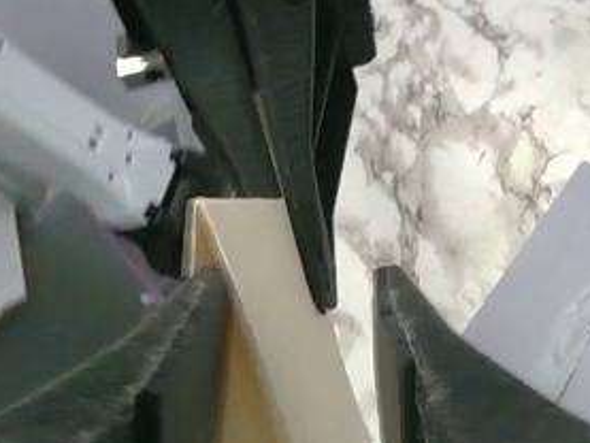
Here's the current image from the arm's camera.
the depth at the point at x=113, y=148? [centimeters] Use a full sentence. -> From the viewpoint of this photo, the point at x=113, y=148 is 59.0 cm away.
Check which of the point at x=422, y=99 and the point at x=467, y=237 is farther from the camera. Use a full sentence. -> Of the point at x=422, y=99 and the point at x=467, y=237, the camera is farther from the point at x=422, y=99.
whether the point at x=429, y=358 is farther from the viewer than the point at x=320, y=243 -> No
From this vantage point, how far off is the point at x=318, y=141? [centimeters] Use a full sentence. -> From the look of it, the point at x=318, y=141 is 23.8 cm from the camera.
